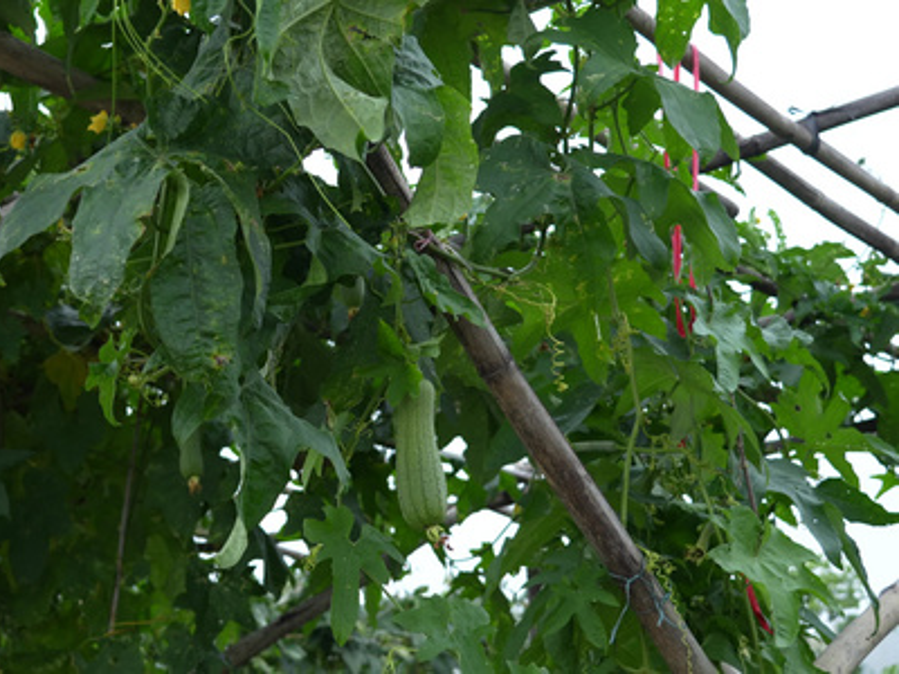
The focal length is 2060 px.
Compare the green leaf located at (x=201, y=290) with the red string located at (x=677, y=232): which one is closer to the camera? the green leaf
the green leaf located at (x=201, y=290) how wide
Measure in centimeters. ~10.5 cm
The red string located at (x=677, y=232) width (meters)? ~0.010 m
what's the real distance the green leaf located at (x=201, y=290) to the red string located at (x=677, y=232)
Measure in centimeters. ~112.1 cm
